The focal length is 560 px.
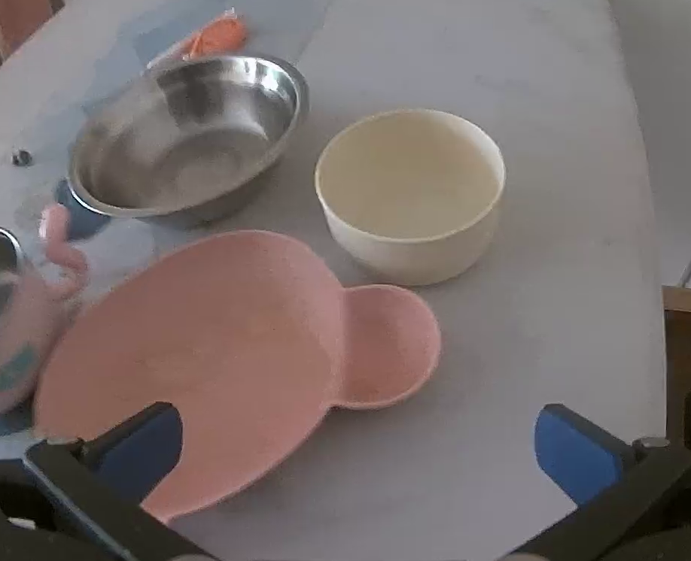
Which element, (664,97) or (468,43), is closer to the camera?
(468,43)

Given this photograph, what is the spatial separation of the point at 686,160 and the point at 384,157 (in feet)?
2.319

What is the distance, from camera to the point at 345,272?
358 mm

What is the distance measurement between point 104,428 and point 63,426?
0.025m

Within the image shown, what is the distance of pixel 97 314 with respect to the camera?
1.071 ft

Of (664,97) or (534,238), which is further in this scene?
(664,97)

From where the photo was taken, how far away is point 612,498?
69 mm

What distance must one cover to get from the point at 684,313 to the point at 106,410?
1212mm

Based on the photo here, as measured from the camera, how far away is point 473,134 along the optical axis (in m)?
0.332

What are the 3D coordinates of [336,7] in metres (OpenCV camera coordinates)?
(-0.012, -0.306, 0.578)

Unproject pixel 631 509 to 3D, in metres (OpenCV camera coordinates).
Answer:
(0.039, 0.032, 0.065)

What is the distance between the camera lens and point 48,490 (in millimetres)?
71

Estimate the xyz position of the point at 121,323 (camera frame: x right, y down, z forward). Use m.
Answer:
(-0.140, 0.027, 0.331)

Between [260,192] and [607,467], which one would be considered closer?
[607,467]

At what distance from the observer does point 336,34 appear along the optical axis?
0.540 meters

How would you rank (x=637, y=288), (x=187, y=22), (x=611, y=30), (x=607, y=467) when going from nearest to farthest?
1. (x=607, y=467)
2. (x=637, y=288)
3. (x=611, y=30)
4. (x=187, y=22)

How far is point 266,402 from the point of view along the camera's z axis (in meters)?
0.302

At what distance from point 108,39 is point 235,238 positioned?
1.523ft

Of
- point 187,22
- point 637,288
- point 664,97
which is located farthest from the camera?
point 664,97

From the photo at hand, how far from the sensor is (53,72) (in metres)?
0.603

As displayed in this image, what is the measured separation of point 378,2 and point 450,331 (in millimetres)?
425

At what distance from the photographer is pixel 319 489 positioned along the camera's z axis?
27.8 centimetres

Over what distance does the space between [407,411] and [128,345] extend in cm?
17.4
